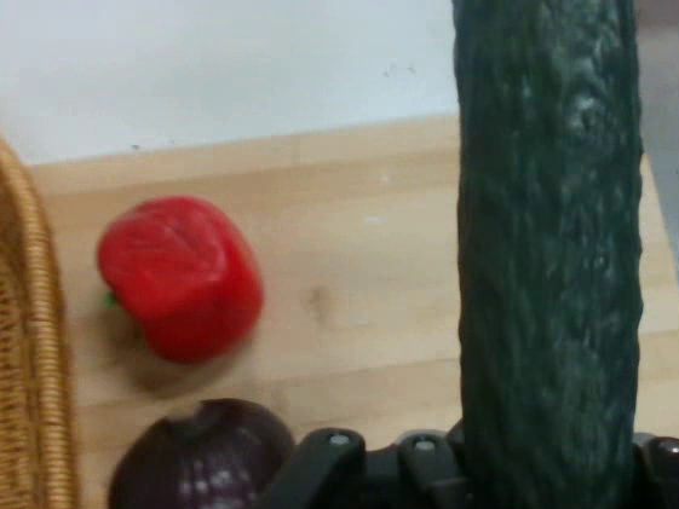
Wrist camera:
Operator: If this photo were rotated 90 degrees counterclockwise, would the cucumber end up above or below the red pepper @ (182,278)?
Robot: above
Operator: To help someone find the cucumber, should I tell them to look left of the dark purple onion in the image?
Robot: no
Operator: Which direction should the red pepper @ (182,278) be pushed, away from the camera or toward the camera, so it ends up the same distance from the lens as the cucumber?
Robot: toward the camera
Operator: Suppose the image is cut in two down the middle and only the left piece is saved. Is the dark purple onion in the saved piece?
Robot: yes
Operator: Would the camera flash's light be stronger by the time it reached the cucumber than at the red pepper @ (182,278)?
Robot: yes
